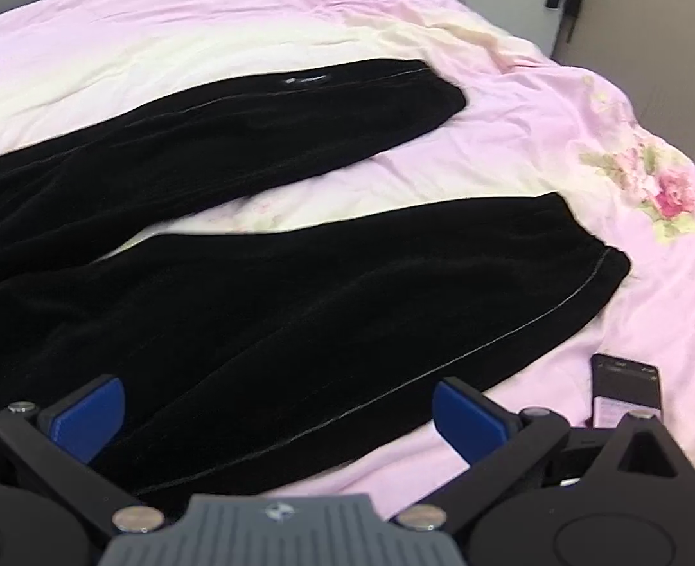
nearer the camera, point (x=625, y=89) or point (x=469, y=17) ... Point (x=469, y=17)
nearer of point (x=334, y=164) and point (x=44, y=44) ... Point (x=334, y=164)
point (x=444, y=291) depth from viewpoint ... 413mm
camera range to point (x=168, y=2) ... 745mm
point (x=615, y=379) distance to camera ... 382mm
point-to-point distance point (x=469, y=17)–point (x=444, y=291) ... 660mm
